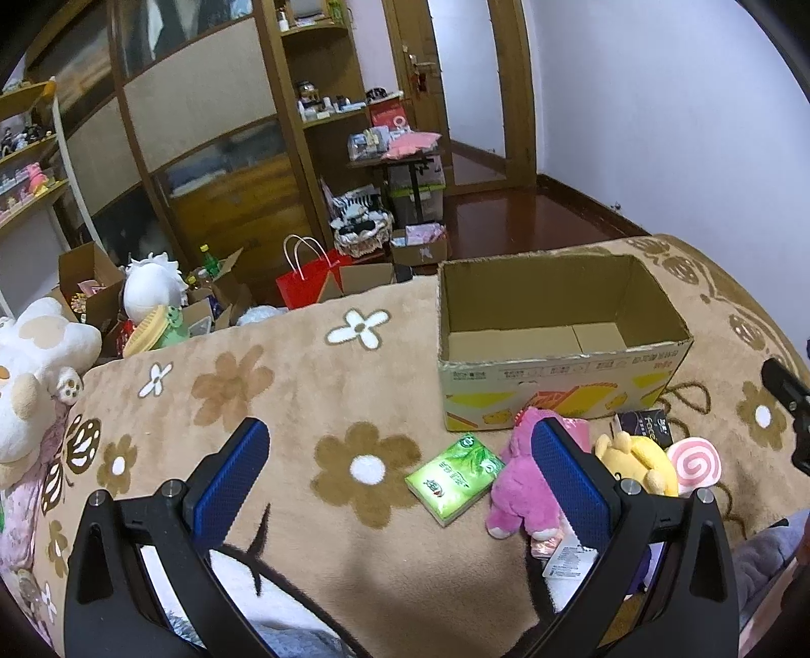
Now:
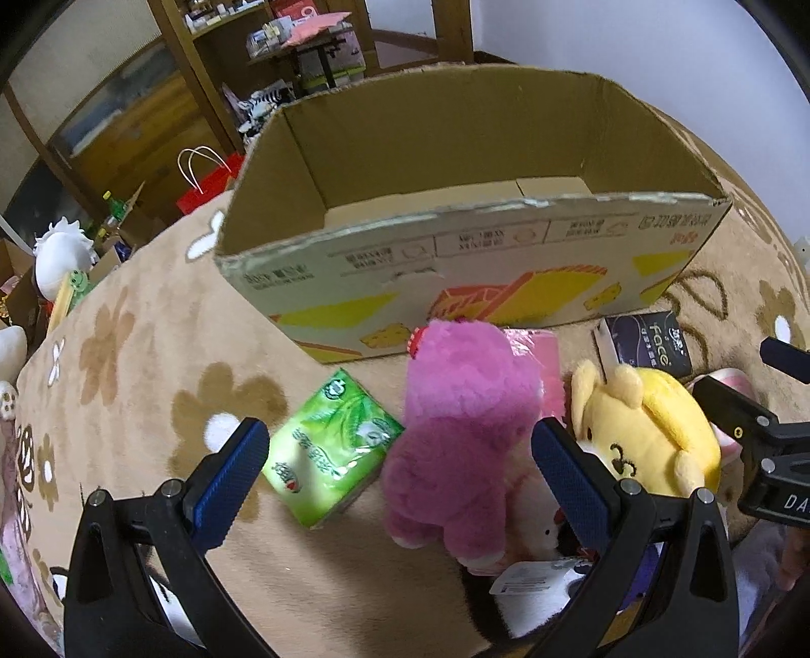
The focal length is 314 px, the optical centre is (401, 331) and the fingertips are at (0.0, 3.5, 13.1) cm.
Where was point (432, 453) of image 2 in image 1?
[523, 477]
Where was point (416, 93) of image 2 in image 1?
[523, 269]
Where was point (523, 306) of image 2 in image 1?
[573, 405]
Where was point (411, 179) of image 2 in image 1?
[508, 322]
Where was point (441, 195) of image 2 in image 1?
[527, 333]
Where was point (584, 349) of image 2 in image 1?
[605, 432]
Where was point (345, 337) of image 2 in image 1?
[476, 414]
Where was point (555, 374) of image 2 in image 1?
[586, 444]
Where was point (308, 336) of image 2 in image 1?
[457, 411]
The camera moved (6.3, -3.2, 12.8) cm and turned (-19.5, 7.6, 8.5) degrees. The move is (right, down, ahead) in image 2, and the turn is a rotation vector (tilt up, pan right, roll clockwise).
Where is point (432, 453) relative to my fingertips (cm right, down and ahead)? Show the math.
In image 1: (523, 477)
Lens distortion: too large to triangulate
Depth ~ 11.7 cm
Right of the camera ~ 1.2 cm
Down from the camera ~ 4.9 cm
From the fingertips = (right, down, depth) - fingertips = (1.2, 4.9, 11.7) - (0.0, 3.5, 13.1) = (1.2, 1.4, -1.4) cm
Is that point where the fingertips would close? yes
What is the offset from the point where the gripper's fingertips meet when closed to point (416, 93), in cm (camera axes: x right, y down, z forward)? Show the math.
In image 1: (523, 269)
Lens distortion: too large to triangulate
Depth ~ 16.1 cm
Right of the camera ~ 1.0 cm
Down from the camera ~ -15.5 cm
From the fingertips = (right, down, depth) - fingertips = (1.0, -15.5, 16.1) - (0.0, 3.5, 13.1) = (1.0, -19.0, 3.0) cm
Is that point where the fingertips would close? no
